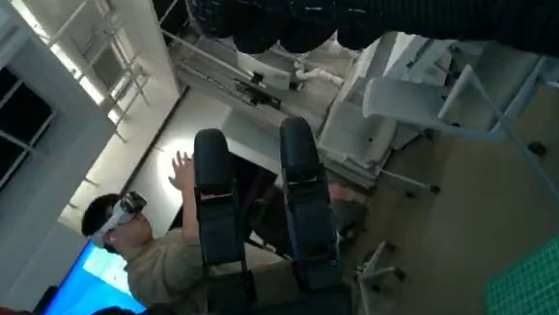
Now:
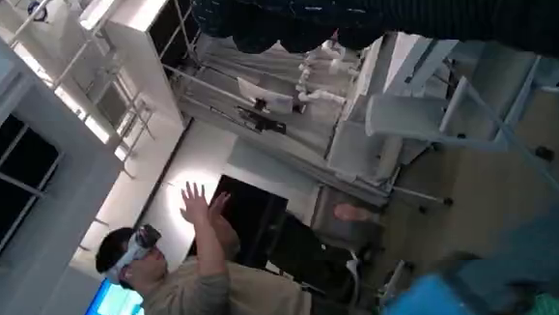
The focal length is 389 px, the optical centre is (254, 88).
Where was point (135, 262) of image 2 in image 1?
[120, 227]
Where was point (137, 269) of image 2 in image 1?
[122, 233]
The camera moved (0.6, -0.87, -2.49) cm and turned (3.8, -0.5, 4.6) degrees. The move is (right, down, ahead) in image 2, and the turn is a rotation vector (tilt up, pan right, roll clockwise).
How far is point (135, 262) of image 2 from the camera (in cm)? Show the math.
Same point in image 1: (120, 227)
Lens distortion: small
With the camera's turn undone = (120, 227) rotated by (-3.8, 0.5, -4.6) degrees = (133, 267)
Disparity in y = 267 - 262 = 5 px, too small to triangulate
Depth by eye: about 125.3 cm
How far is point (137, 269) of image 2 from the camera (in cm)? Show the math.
Same point in image 1: (122, 233)
Lens distortion: small
With the camera's turn undone = (122, 233) rotated by (-3.8, 0.5, -4.6) degrees = (135, 273)
Disparity in y = 273 - 269 = 4 px, too small to triangulate
Depth by eye: about 124.5 cm
